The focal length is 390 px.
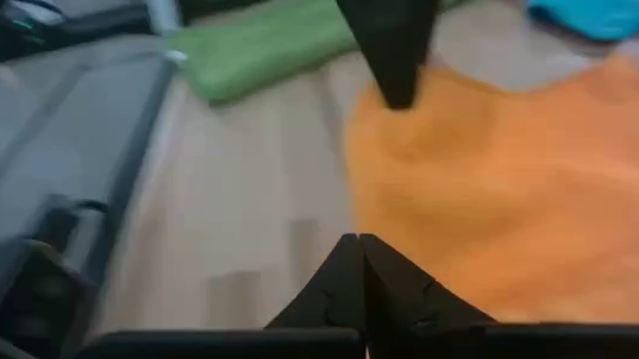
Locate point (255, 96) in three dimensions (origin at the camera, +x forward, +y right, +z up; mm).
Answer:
(315, -52, 67)

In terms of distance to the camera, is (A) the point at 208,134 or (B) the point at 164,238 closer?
(B) the point at 164,238

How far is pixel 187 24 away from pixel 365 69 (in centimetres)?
25.9

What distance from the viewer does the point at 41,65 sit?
1.515 feet

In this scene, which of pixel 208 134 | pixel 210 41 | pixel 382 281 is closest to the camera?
pixel 382 281

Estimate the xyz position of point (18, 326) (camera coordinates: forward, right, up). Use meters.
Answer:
(0.142, -0.112, -0.055)

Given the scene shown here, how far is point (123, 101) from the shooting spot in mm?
352

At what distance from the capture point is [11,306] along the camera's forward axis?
14.1 centimetres

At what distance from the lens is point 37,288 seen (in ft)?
0.505

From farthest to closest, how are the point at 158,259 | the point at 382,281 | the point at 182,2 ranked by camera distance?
1. the point at 182,2
2. the point at 158,259
3. the point at 382,281

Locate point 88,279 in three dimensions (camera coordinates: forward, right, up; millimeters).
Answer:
(192, -116, -51)

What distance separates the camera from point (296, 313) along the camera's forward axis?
0.203 ft

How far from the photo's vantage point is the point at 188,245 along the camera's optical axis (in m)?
0.208

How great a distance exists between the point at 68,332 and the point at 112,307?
0.083 ft

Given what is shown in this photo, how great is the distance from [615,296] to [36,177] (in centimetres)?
35.5

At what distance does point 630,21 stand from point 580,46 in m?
0.041

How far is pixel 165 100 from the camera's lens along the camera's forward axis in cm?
34.0

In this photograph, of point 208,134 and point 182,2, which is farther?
point 182,2

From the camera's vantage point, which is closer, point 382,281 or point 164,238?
point 382,281

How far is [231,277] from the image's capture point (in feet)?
0.615

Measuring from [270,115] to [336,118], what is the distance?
5.2 cm

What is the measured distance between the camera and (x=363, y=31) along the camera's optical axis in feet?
0.543
